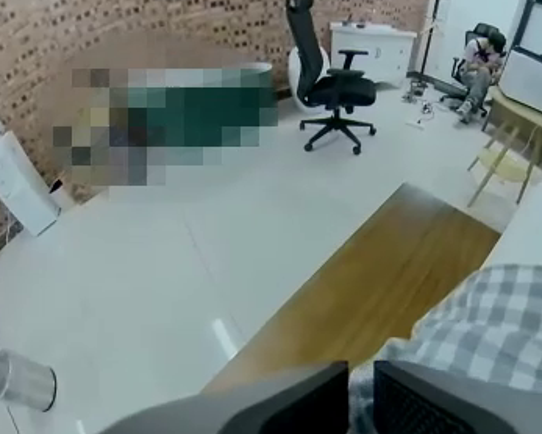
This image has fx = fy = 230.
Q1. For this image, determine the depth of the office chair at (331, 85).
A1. 1.61 m from the camera.

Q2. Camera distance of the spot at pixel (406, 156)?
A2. The depth is 1.71 m.

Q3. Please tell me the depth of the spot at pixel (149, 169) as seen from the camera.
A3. That's 2.11 m.

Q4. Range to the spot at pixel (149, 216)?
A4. The spot at pixel (149, 216) sits about 1.68 m away.

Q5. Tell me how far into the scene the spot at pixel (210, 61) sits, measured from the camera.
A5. Around 2.26 m.

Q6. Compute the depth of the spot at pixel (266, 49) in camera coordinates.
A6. It's 2.38 m away.

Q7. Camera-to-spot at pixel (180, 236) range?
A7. That's 1.49 m.

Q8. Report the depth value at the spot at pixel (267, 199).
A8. 1.57 m.

